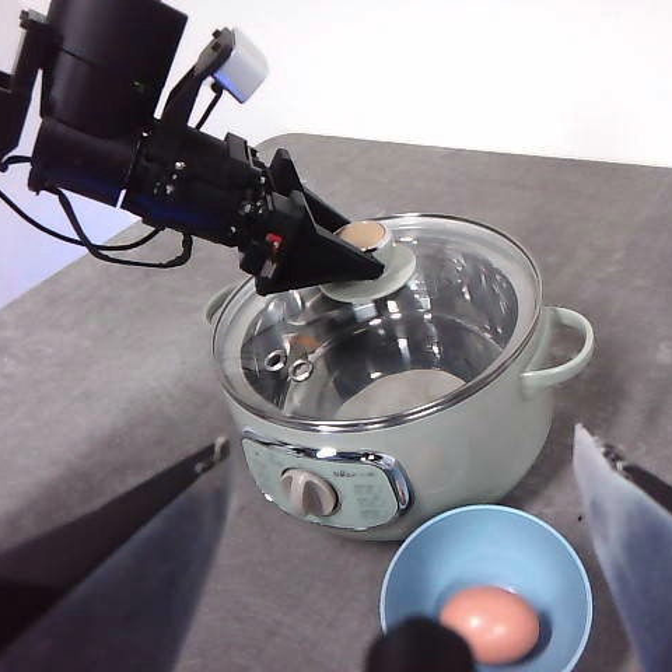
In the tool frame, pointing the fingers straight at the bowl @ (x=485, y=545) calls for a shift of 2 inches right and 8 inches down.
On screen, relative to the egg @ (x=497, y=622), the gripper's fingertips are higher.
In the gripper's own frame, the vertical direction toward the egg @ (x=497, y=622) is down.
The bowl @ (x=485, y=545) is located 12 inches from the end effector's fingertips.
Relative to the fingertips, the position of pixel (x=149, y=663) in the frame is lower.
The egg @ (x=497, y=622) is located 11 inches from the end effector's fingertips.
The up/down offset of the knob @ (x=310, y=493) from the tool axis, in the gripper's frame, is 6 inches down.
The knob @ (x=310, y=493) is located 11 inches from the end effector's fingertips.
